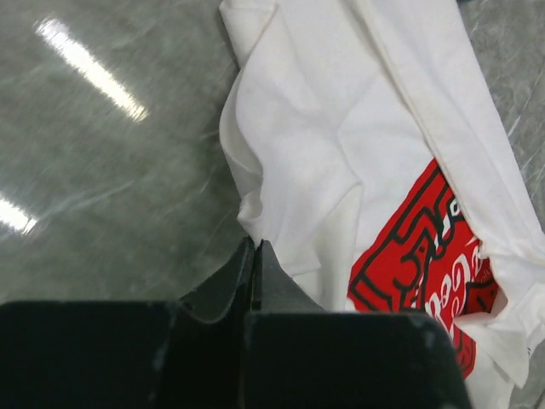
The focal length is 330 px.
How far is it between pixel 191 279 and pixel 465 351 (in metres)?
0.363

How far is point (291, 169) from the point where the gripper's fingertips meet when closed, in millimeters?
65

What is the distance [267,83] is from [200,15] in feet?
0.183

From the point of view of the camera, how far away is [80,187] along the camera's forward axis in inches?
7.16

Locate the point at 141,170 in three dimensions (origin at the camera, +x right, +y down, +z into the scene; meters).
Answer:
(-0.076, -0.021, 0.196)

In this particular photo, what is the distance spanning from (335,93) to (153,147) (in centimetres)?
13.9

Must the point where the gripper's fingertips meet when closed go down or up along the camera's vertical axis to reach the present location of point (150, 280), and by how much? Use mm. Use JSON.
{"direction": "down", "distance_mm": 29}

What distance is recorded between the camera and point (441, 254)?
349 millimetres

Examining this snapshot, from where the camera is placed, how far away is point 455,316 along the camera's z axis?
383 mm

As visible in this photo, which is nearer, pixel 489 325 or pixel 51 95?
pixel 51 95

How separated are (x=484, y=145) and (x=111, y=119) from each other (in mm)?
349

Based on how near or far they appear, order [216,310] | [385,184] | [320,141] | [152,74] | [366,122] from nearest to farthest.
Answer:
1. [216,310]
2. [152,74]
3. [320,141]
4. [366,122]
5. [385,184]

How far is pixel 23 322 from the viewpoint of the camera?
0.032 metres

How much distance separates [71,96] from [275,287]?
0.156 meters

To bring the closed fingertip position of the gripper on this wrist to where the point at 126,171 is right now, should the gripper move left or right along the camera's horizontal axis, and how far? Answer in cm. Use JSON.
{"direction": "left", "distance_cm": 7.8}

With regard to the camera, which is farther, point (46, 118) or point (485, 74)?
point (485, 74)

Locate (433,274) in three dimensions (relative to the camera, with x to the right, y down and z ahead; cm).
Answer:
(17.1, 7.2, 34.8)

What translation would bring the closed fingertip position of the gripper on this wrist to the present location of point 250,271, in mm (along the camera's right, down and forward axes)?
(-1, 3, -42)

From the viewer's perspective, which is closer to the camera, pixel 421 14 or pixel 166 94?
pixel 166 94

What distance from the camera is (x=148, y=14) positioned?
183 mm

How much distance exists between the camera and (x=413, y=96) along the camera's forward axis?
0.940 ft

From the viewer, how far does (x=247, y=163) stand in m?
0.189

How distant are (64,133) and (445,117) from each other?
30.3 cm

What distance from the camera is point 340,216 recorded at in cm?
21.3

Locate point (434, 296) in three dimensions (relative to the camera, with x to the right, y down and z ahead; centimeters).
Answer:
(17.6, 9.7, 35.6)

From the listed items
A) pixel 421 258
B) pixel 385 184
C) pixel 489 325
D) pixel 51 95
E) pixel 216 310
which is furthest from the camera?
pixel 489 325

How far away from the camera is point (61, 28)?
16.6 centimetres
